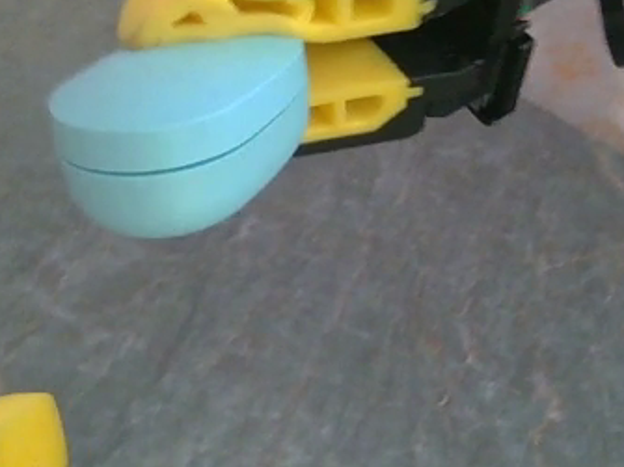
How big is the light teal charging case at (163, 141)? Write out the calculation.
Physical span ≈ 4.9 cm
Edge pixels: (60, 154), (306, 125)
Span in pixels = √((306 - 60)² + (154 - 125)²) = 248 px
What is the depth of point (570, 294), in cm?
58.3
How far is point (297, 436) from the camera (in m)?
0.445
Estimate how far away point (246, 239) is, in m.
0.552
